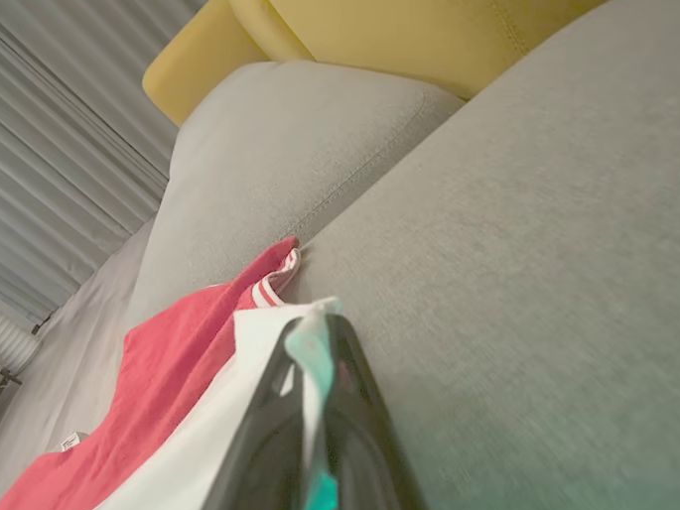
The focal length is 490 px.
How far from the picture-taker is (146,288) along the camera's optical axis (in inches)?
27.42

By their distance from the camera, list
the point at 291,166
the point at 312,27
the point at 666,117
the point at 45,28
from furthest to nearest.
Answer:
the point at 45,28, the point at 312,27, the point at 291,166, the point at 666,117

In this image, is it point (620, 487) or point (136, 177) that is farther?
point (136, 177)

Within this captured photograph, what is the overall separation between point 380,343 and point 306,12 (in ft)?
3.554

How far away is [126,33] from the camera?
3.215 m

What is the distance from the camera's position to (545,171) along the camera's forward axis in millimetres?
246

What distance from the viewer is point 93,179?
3459 mm

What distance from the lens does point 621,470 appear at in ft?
0.430

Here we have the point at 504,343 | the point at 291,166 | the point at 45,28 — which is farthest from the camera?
the point at 45,28

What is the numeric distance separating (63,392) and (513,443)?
91.24 inches

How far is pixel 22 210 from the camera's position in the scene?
3409 mm

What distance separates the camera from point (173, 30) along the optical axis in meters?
3.280

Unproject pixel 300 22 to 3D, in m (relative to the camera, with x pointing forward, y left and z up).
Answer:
(1.273, 0.102, 0.584)

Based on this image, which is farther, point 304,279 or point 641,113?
point 304,279

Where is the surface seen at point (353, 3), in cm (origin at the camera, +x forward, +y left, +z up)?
(76.2, -1.9, 37.5)

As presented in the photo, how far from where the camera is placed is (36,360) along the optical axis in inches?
112.66

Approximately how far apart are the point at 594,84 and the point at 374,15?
510 millimetres

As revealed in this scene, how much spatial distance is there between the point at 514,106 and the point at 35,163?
3.784 m

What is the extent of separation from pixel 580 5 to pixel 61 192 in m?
3.708

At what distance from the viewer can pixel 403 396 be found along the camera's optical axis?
19.5 centimetres

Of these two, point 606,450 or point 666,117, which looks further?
point 666,117

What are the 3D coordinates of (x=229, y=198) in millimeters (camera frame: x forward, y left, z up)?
(679, 153, 77)

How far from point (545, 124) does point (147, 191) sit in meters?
3.656
